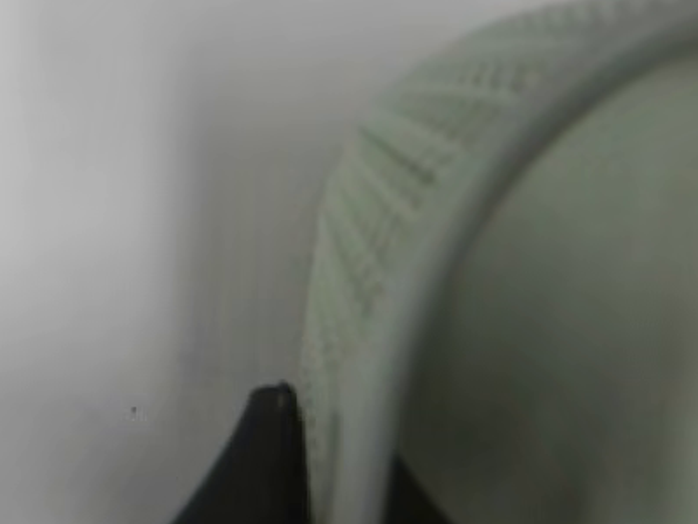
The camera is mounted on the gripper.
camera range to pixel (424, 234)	0.159 metres
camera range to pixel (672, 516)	0.180 metres
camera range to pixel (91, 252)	0.149 metres
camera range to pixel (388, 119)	0.155 metres
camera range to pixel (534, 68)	0.159 metres
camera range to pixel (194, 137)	0.148 metres
